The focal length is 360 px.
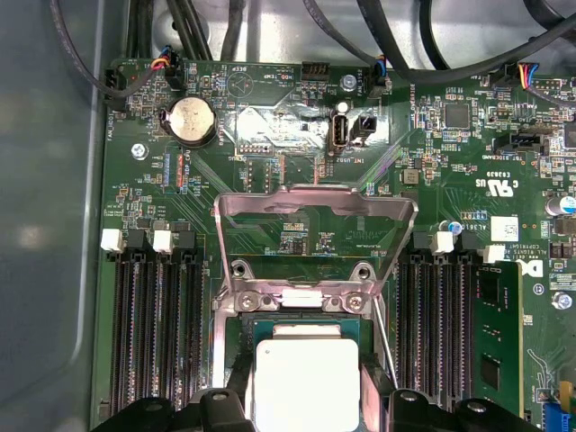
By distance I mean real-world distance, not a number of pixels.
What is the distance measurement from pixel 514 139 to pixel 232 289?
143 millimetres

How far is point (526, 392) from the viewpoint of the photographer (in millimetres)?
161

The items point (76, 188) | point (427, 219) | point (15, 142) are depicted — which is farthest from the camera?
point (427, 219)

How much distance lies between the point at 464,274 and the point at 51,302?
0.548 feet

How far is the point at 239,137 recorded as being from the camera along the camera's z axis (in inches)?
6.44

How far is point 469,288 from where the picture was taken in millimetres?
157

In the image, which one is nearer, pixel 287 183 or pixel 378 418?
pixel 378 418

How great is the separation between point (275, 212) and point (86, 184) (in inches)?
3.22

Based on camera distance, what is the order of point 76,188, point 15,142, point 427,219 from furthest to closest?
point 427,219, point 76,188, point 15,142

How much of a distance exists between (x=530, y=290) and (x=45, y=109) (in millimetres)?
213

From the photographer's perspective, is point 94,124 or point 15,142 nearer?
point 15,142

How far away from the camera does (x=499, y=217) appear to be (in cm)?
16.5

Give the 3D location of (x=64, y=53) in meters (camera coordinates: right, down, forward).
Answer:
(-0.083, -0.062, 0.132)

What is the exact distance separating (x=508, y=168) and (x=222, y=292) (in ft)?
0.474

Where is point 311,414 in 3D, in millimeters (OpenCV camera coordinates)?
(10, 77, 140)

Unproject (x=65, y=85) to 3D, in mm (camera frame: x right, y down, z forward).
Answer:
(-84, -51, 134)

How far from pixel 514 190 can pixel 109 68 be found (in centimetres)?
19.2

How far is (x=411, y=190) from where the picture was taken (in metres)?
0.165

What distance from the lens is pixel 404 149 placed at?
0.166 m

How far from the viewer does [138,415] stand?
0.306ft

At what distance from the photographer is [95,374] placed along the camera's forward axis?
0.153 meters

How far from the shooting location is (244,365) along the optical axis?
0.446 ft

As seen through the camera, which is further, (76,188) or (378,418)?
(76,188)
